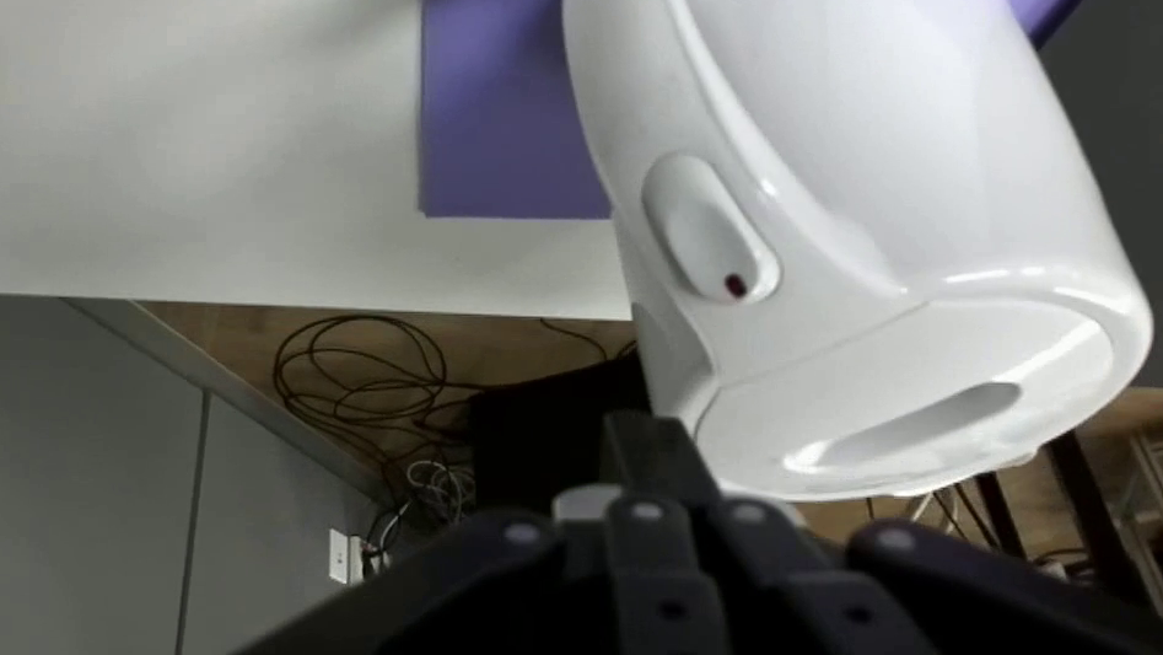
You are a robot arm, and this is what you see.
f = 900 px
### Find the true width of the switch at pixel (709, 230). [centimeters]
1.7 centimeters

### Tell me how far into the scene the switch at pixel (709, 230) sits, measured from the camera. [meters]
0.189 meters

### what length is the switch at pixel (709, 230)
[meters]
0.036 meters

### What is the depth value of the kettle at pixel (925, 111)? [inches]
8.3 inches

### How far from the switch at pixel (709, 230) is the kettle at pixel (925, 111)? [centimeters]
6.7 centimeters

